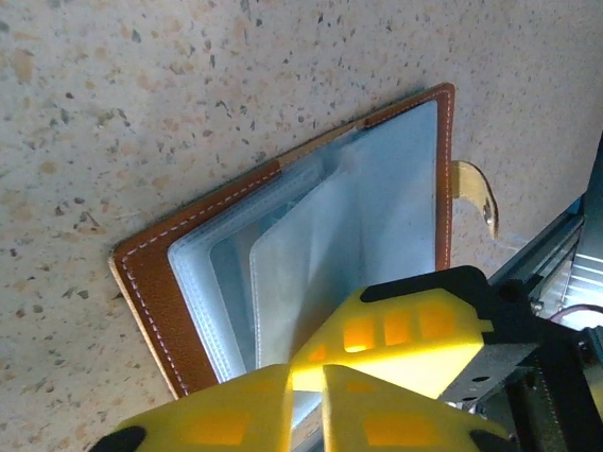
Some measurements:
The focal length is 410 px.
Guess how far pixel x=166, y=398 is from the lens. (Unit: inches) Pixel x=166, y=398 appears at a camera distance of 4.9 in.
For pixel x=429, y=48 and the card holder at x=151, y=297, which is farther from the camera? Between the card holder at x=151, y=297 and pixel x=429, y=48, the one that lies farther from the camera is pixel x=429, y=48.
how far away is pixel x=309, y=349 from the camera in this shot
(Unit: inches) The distance between the lens and pixel x=309, y=349 is 5.2 in.
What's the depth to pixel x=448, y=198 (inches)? In camera coordinates, pixel x=448, y=198 has a depth of 8.0 in.
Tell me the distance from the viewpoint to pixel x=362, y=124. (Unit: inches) Pixel x=362, y=124 sits 6.0 in from the camera.
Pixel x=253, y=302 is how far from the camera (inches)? The depth at pixel x=253, y=302 is 4.9 in.
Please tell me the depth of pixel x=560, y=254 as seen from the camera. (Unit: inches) Pixel x=560, y=254 appears at a camera distance of 21.5 in.
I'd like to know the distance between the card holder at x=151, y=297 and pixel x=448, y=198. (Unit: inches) The Euclidean distance from the card holder at x=151, y=297 to pixel x=448, y=198 measures 6.0 in.
